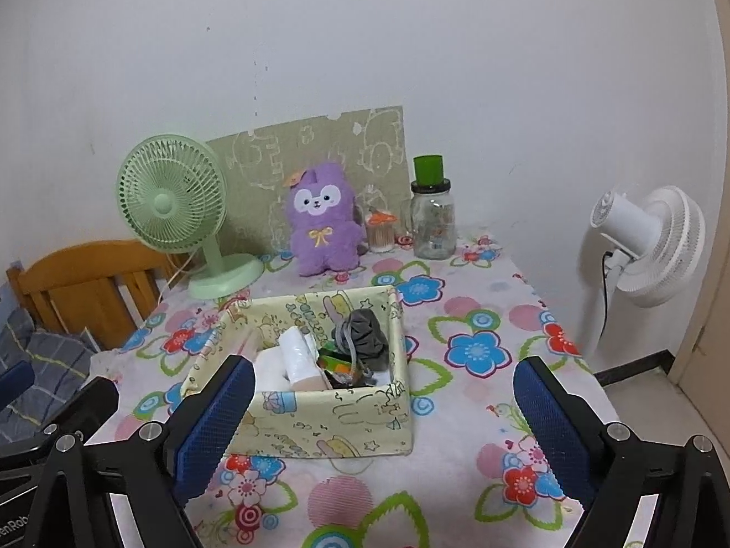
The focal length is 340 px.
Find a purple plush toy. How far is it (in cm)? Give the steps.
Position in the image: (326, 237)
Opposite edges: (289, 223), (353, 214)
Apparent size = √((353 - 289)² + (223 - 214)²) = 65 px
Actual size ≈ 12.3 cm
Distance from the camera = focal length × actual size / apparent size = 340 × 12.3 / 65 = 64.3 cm
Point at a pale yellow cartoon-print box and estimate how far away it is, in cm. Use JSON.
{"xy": [350, 422], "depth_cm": 25.0}
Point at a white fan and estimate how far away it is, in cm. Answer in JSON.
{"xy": [661, 234], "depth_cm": 54.5}
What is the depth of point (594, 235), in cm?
77.2
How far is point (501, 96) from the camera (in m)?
0.627
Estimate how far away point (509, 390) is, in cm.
32.9
